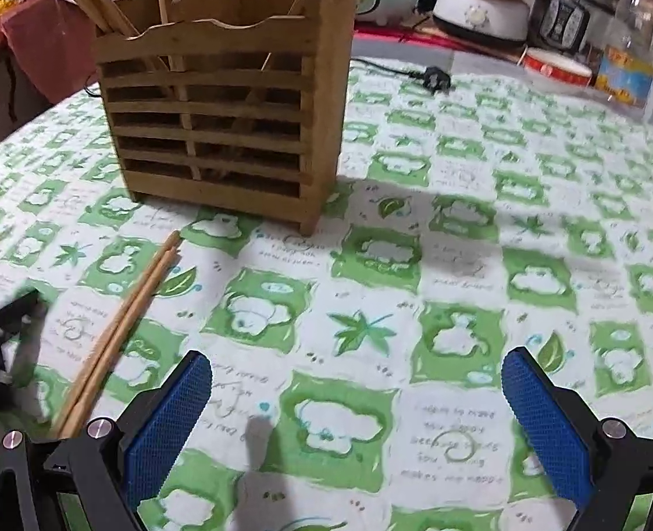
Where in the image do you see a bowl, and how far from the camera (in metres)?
(555,69), 0.403 metres

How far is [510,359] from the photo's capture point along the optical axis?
0.341 ft

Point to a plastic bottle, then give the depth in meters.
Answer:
(627, 54), 0.355 meters

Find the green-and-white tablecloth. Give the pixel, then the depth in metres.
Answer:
(473, 252), 0.189 metres

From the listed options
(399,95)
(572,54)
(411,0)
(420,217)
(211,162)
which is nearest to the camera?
(211,162)

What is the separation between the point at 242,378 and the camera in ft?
0.465

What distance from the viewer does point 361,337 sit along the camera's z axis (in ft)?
0.507

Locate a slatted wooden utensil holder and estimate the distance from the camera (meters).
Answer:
[226, 113], 0.162 meters

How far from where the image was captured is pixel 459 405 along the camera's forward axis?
0.130 metres

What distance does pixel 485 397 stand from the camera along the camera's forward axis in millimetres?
131

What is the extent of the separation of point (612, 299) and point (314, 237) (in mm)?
182

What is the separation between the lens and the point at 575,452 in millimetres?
58

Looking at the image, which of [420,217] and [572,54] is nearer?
[420,217]

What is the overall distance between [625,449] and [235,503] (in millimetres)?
121

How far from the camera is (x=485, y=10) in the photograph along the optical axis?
0.543m

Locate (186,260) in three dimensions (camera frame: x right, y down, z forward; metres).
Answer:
(-0.077, -0.002, 0.187)

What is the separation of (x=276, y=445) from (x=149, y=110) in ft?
0.594

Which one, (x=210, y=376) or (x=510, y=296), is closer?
(x=210, y=376)

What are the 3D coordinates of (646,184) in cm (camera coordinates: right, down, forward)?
(33.3, -8.2, 25.6)

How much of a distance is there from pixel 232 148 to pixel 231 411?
133 millimetres

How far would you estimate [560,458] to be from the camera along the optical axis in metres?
0.063
